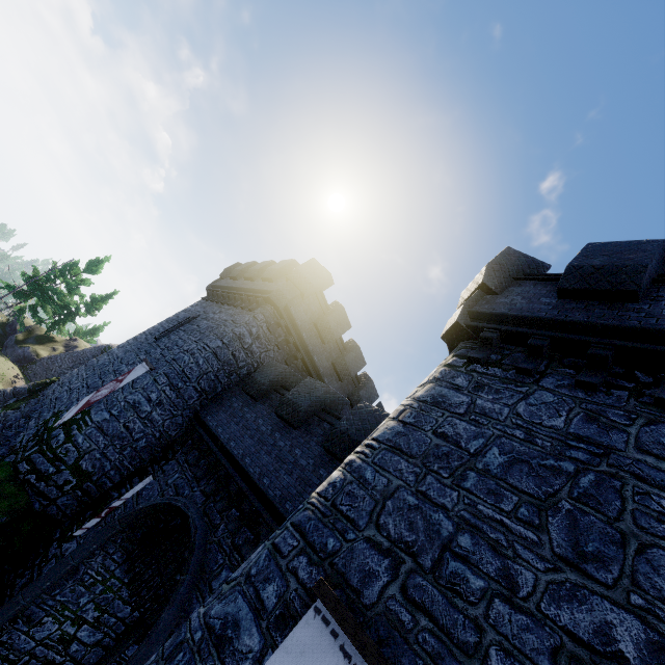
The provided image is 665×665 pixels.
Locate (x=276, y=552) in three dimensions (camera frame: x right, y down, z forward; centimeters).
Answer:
(-87, 342, 518)

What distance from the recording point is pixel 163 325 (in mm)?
20688

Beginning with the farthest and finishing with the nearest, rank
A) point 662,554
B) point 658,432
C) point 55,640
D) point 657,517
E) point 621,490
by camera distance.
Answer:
point 55,640 > point 658,432 > point 621,490 > point 657,517 > point 662,554

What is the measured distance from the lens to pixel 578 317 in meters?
6.54

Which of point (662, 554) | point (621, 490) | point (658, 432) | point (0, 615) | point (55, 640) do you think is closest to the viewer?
point (662, 554)

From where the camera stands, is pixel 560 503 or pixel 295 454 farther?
pixel 295 454

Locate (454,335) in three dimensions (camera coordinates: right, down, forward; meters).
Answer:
(3.04, 0.06, 8.28)

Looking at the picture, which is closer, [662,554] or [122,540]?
[662,554]

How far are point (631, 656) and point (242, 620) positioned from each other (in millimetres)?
4331

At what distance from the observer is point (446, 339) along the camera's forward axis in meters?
8.58

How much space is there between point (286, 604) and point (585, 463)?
14.9 ft

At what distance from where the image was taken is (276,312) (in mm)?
16219

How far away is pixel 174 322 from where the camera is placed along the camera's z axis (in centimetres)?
2038

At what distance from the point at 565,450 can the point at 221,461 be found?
9.85m

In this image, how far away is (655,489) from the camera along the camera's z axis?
4070 mm

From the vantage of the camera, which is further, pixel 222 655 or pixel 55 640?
pixel 55 640

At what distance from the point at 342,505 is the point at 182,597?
18.5 ft

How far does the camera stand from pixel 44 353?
3531 centimetres

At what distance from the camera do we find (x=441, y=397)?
265 inches

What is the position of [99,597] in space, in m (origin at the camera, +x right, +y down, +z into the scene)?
(-7.74, 8.81, 11.04)

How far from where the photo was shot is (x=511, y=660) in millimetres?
3301

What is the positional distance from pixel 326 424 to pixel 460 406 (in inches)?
210

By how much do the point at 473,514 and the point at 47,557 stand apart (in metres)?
13.9
